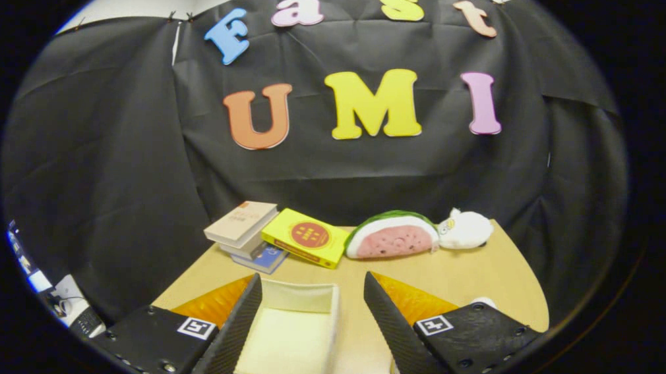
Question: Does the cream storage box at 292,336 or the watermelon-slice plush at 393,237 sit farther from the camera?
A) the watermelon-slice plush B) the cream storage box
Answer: A

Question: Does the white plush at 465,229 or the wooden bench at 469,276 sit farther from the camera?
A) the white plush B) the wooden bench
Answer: A

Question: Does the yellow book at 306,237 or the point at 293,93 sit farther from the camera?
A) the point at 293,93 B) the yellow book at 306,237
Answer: A

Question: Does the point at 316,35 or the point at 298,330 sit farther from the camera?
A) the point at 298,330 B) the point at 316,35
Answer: B

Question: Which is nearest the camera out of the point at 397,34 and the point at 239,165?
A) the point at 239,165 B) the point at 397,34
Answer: B

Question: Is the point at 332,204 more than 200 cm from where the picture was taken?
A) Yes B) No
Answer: B

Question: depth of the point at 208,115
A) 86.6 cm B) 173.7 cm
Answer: A

